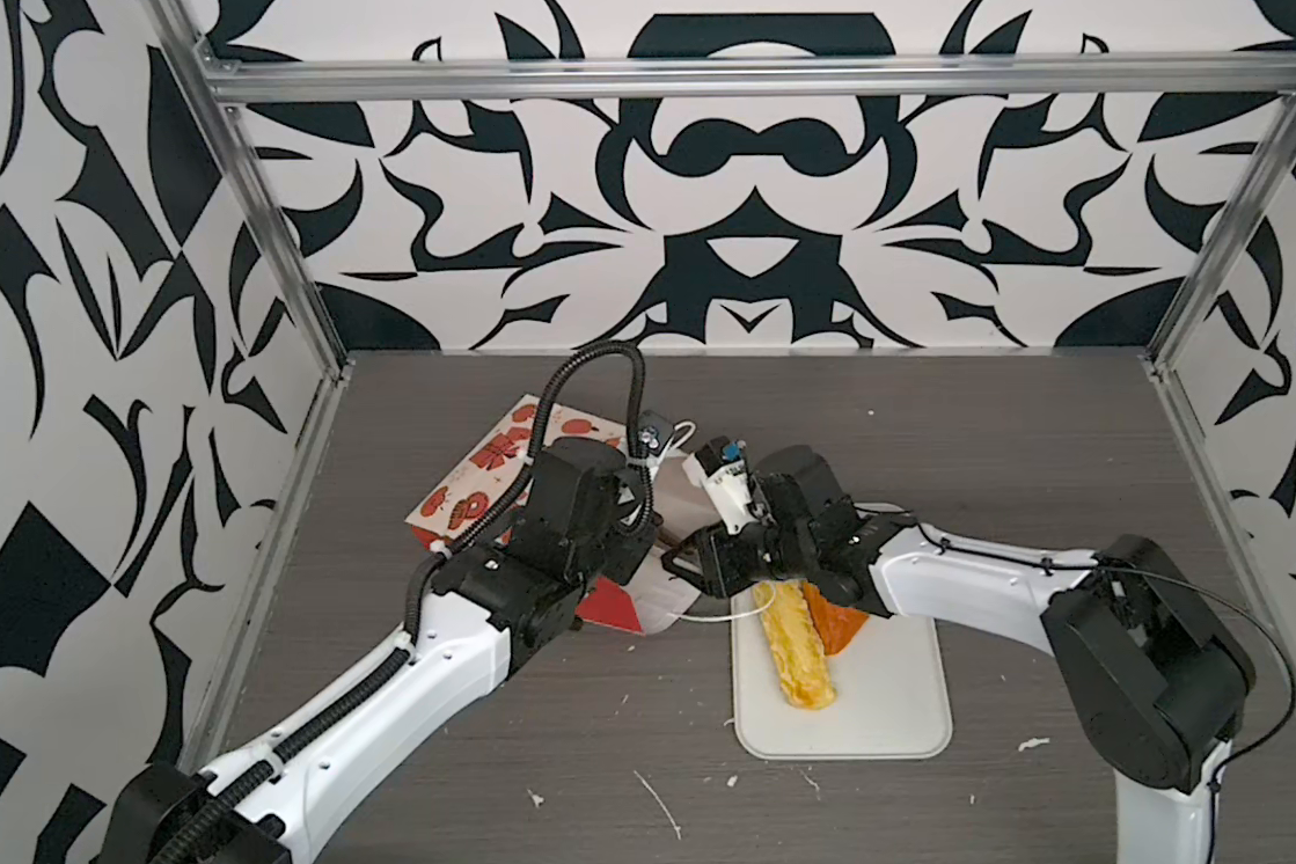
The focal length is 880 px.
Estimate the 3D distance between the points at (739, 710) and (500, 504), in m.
0.389
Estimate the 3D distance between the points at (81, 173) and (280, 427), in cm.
42.8
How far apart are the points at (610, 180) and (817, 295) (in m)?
0.322
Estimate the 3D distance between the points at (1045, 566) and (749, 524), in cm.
32.5
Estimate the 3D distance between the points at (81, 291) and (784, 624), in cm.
73.6
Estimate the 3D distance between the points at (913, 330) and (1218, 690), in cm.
79.0
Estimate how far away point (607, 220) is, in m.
1.115
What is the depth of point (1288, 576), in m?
1.020
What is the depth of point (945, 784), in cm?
86.0
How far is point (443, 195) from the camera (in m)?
1.081
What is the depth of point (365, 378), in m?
1.219
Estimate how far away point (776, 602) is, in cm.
92.8
